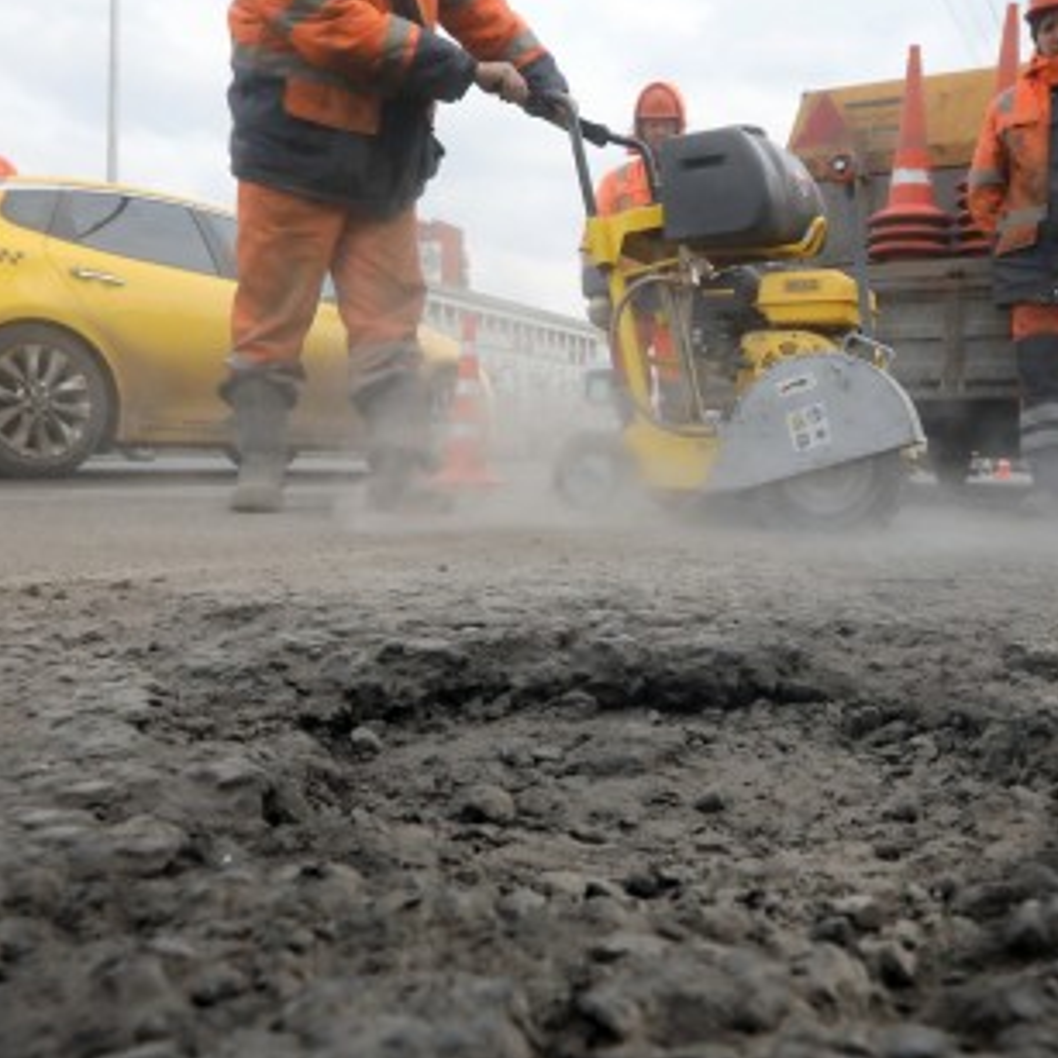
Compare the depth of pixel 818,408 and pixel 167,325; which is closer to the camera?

pixel 818,408

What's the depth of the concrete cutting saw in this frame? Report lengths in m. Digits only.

4.60

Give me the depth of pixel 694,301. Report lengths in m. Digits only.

4.56

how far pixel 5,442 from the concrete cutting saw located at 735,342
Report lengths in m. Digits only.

3.19

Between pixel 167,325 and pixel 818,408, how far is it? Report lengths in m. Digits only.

3.46

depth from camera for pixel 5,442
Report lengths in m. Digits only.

5.76

